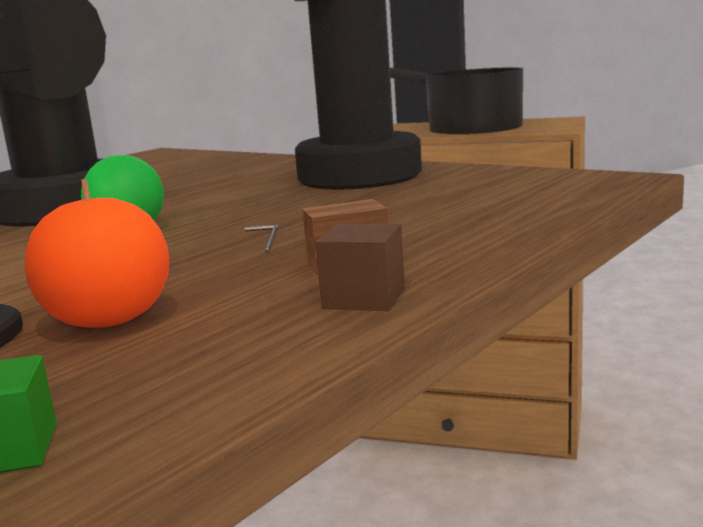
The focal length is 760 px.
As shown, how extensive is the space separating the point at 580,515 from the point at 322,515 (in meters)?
0.493

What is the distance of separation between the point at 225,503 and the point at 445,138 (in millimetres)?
1308

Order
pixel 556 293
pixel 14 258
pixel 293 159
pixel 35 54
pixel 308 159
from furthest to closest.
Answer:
1. pixel 293 159
2. pixel 308 159
3. pixel 35 54
4. pixel 14 258
5. pixel 556 293

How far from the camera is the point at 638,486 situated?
4.961ft

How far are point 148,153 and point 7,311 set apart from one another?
24.69 inches

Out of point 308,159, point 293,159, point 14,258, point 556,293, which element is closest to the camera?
point 556,293

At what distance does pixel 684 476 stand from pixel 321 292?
4.630 feet

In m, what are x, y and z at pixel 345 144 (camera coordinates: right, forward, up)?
(-0.005, 0.659, 0.103)

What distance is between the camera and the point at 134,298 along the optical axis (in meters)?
0.352

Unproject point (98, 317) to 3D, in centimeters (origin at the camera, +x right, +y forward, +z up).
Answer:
(-11.6, 35.0, -2.5)

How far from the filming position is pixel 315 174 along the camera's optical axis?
0.656 meters

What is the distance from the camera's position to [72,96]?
61.6 centimetres

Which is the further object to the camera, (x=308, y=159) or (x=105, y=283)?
(x=308, y=159)

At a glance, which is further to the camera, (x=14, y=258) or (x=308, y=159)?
(x=308, y=159)

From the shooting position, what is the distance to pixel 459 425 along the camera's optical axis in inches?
65.65

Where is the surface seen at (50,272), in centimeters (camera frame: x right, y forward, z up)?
(-13.4, 33.9, -0.4)

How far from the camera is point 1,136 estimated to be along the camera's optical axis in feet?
8.448

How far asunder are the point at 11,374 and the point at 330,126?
448mm

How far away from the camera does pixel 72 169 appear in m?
0.623

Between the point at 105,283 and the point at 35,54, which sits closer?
the point at 105,283

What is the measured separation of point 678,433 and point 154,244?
1607 millimetres

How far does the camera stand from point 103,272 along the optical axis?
340mm

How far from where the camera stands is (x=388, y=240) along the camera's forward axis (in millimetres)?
359
